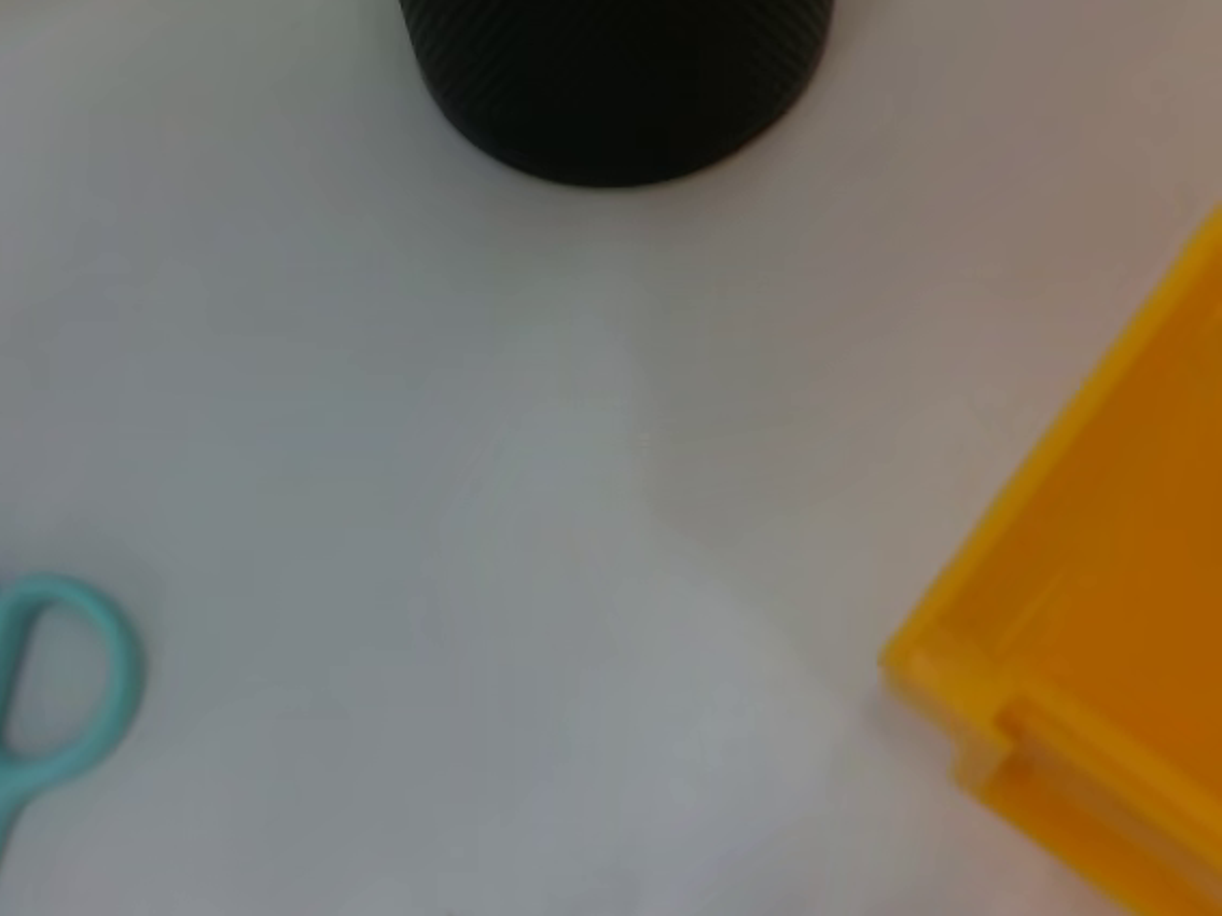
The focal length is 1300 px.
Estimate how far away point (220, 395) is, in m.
0.233
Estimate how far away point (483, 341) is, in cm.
23.2
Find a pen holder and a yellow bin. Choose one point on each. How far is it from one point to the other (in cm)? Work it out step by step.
Pen holder: pixel (619, 65), depth ≈ 20.7 cm
Yellow bin: pixel (1115, 690), depth ≈ 20.2 cm
Offset in the image plane ≈ 12.4 cm
Depth offset = 20.7 - 20.2 = 0.5 cm
Straight-line distance = √(offset in the image plane² + depth offset²) = √(12.4² + 0.5²) = 12.4 cm
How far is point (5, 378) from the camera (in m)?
0.237
